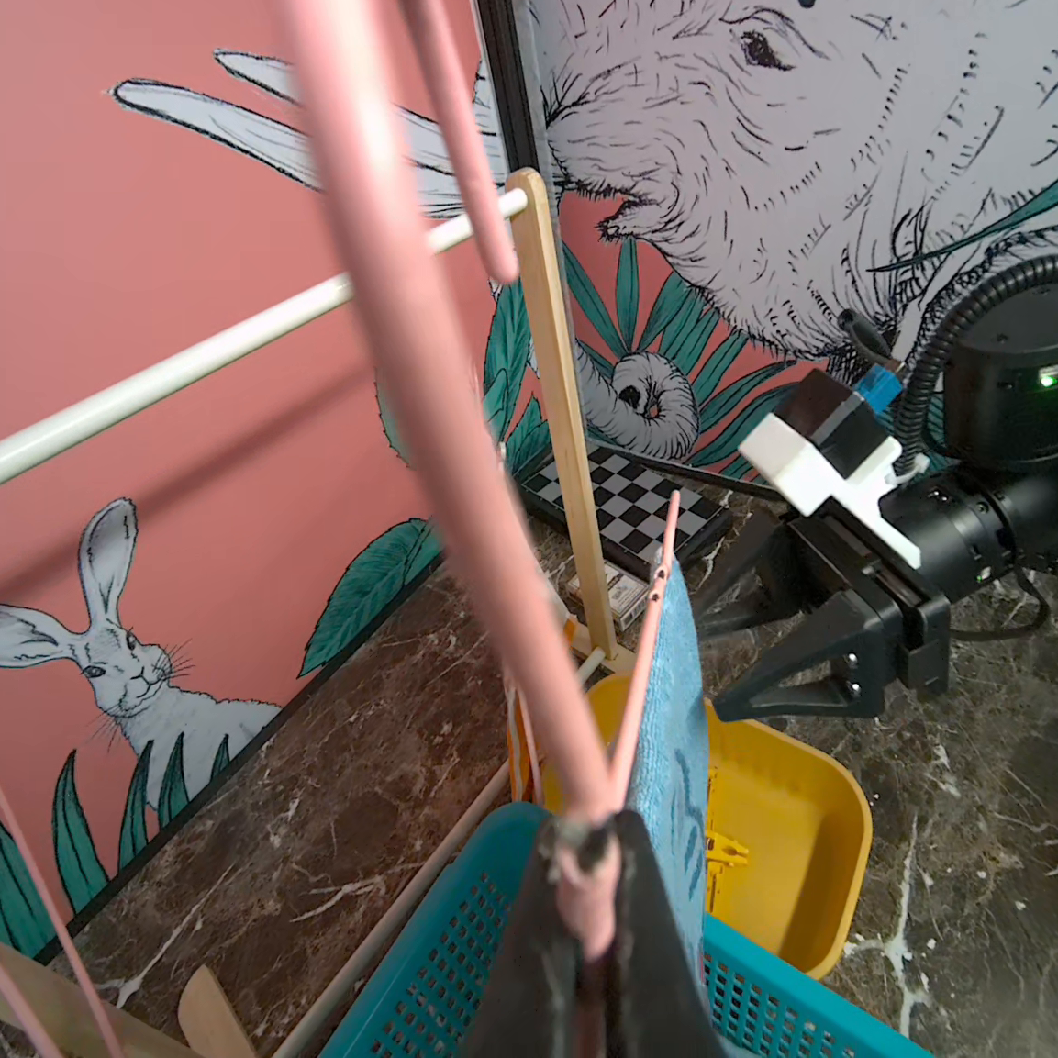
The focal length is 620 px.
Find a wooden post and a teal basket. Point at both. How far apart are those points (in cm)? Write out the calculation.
Wooden post: at (534, 234), depth ≈ 41.6 cm
Teal basket: at (779, 1014), depth ≈ 36.2 cm
Offset in the image plane ≈ 47.5 cm
Depth offset = 41.6 − 36.2 = 5.4 cm
Straight-line distance = √(offset in the image plane² + depth offset²) = √(47.5² + 5.4²) = 47.8 cm
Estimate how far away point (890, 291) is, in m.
0.673
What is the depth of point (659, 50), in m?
0.691
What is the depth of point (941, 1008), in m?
0.414
